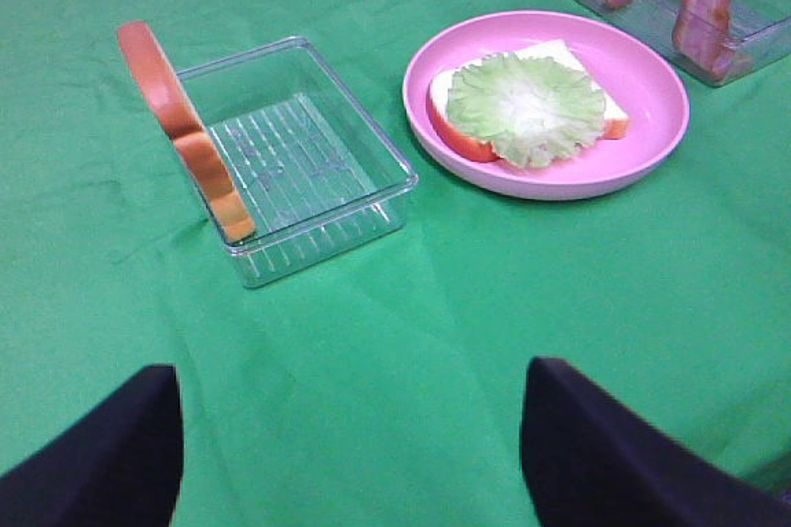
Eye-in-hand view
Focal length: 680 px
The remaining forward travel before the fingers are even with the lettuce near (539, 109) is 0.40 meters.
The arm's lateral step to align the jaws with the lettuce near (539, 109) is 0.15 meters to the right.
